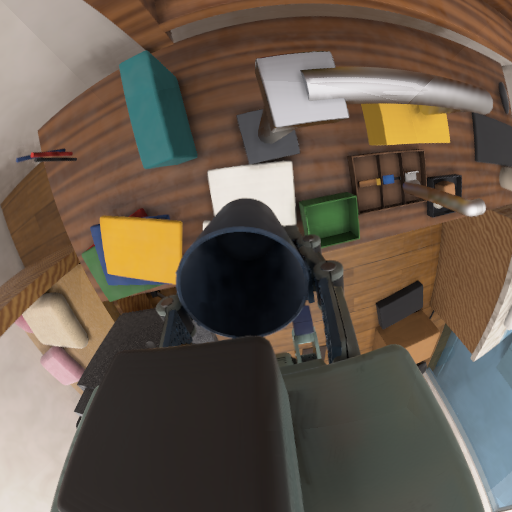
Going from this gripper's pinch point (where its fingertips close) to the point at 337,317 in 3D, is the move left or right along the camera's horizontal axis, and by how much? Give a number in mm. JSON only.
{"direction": "right", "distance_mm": 37}

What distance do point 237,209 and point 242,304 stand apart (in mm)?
63

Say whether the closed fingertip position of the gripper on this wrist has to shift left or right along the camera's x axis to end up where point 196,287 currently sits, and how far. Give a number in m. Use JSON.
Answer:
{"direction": "left", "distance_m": 0.031}

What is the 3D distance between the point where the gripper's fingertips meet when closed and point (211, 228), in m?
0.070

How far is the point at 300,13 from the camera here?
0.511 meters

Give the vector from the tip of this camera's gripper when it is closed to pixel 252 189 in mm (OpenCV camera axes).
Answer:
(-3, -158, 336)

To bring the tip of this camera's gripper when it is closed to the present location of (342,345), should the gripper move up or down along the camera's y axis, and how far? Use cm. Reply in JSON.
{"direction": "down", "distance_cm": 2.9}

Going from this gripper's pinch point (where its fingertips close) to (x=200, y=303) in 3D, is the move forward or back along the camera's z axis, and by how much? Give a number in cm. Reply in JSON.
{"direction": "back", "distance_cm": 4.4}

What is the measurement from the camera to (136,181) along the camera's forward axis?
19.54 inches

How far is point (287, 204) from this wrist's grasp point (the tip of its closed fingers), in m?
0.383

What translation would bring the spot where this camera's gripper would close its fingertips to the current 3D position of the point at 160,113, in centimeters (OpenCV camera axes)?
(-14.8, -23.1, 11.3)

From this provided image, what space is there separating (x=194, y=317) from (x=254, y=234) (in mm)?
97

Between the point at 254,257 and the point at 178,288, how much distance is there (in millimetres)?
101

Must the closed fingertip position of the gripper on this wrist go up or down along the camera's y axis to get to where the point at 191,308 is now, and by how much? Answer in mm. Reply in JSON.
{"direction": "down", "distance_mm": 27}

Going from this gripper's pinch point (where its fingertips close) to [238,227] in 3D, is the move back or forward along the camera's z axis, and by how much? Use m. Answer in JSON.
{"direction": "back", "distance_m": 0.076}

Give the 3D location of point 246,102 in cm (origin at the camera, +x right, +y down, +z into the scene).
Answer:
(-2.2, -35.2, 42.8)

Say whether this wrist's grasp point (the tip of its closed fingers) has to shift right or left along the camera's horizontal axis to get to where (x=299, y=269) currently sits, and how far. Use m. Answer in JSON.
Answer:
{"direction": "right", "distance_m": 0.028}

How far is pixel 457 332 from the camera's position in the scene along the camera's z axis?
49.51 inches

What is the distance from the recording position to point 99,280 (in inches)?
22.17

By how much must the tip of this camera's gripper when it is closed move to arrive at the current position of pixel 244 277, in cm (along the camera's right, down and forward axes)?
(-0.4, 1.5, 0.6)
